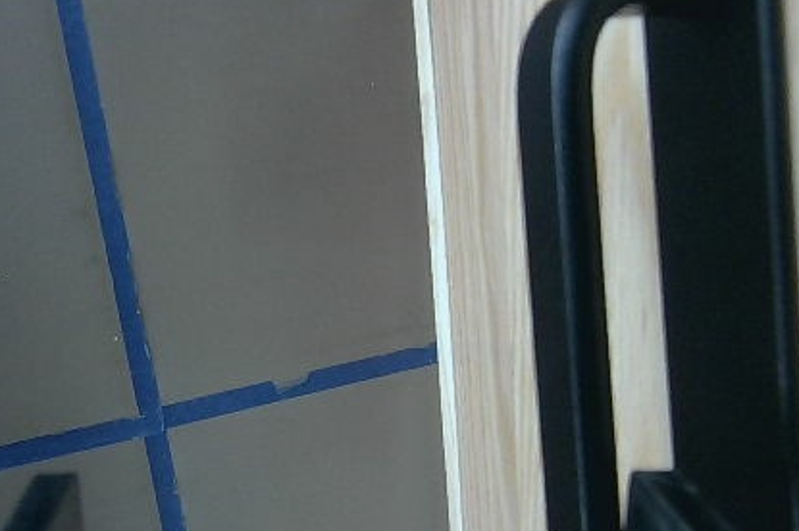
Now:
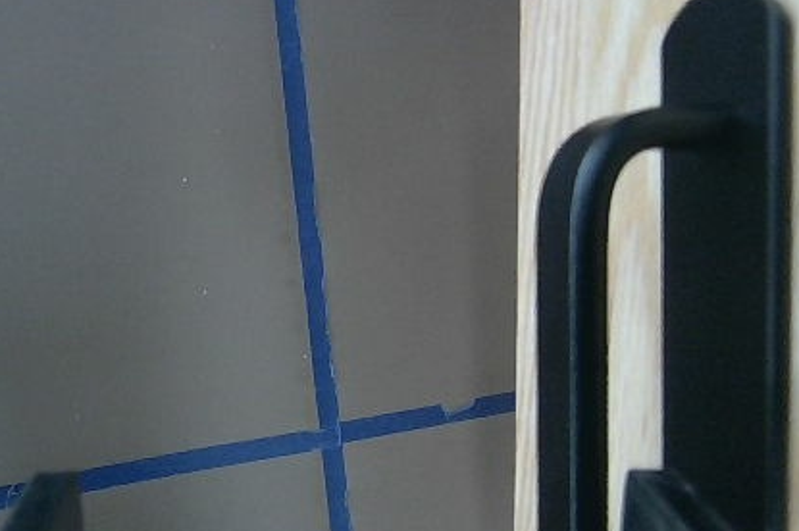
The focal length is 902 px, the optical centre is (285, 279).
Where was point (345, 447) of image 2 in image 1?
[169, 432]
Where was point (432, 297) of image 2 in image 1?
[252, 267]
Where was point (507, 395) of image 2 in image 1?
[346, 365]
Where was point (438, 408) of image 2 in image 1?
[268, 385]
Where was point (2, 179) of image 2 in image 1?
out of view
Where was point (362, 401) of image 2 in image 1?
[184, 382]
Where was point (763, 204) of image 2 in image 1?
moved
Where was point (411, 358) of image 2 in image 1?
[234, 334]
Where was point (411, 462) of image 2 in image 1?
[244, 445]
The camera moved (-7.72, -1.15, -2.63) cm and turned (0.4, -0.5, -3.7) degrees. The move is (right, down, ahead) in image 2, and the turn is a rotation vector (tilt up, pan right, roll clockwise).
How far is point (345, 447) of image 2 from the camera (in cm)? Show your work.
Match in image 1: (169, 432)
Lens distortion: small
Without the rotation = (169, 432) rotated by (-0.4, 0.5, 3.7) degrees = (167, 431)
Shift in x = 167 - 345 = -178 px
Pixels from centre = 167 - 285 = -118 px
Depth = (focal length * move right - pixels from centre * move ahead) / shift = (902 * (-7.72) - (-118) * (-2.63)) / (-178) = (-6963.44 - 310.34) / (-178) = -7273.78 / (-178) = 40.9 cm
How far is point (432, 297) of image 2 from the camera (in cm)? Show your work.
Match in image 1: (252, 267)
Lens distortion: small
Without the rotation = (252, 267) rotated by (-0.4, 0.5, 3.7) degrees = (261, 271)
Shift in x = 261 - 432 = -171 px
Pixels from centre = 261 - 285 = -24 px
Depth = (focal length * move right - pixels from centre * move ahead) / shift = (902 * (-7.72) - (-24) * (-2.63)) / (-171) = (-6963.44 - 63.12) / (-171) = -7026.56 / (-171) = 41.1 cm
